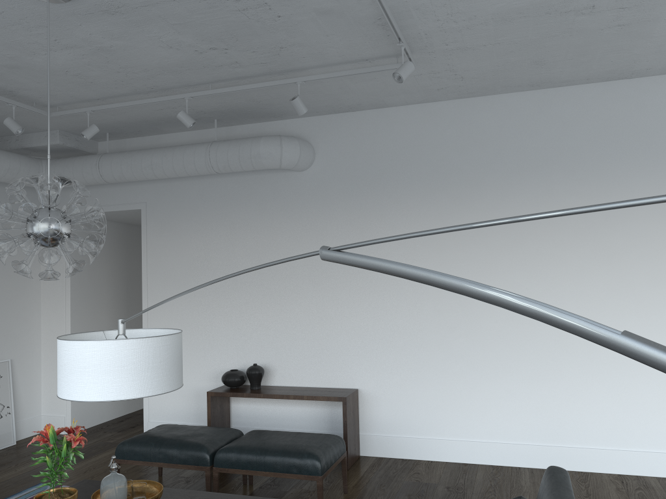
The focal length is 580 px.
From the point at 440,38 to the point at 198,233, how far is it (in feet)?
10.6

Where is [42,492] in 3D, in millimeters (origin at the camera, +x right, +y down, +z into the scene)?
(-1486, 1246, 2951)

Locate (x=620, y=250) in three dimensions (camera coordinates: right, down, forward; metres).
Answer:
(2.36, 0.01, 4.73)

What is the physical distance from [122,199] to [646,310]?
17.0 ft

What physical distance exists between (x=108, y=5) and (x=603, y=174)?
391cm

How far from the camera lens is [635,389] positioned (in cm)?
466

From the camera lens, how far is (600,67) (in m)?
4.47

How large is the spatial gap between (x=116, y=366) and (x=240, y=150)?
3.69 m

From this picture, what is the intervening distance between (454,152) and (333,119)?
120 cm

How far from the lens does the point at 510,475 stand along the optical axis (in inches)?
185

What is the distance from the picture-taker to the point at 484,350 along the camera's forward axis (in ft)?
16.5

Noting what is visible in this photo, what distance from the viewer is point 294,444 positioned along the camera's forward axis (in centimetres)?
409

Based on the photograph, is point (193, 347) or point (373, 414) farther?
point (193, 347)

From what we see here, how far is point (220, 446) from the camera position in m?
4.32

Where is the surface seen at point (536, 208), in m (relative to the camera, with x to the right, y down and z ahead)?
(1.75, -0.35, 4.94)

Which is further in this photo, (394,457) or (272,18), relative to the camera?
(394,457)

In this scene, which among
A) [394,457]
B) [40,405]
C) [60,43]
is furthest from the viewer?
[40,405]

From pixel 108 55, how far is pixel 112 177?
81.9 inches

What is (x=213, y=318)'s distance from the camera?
5.87 meters

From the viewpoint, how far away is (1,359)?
19.8 feet

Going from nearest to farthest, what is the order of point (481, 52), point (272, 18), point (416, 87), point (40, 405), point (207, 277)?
point (272, 18) < point (481, 52) < point (416, 87) < point (207, 277) < point (40, 405)

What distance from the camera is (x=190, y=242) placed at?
5.98 m

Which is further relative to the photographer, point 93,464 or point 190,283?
point 190,283
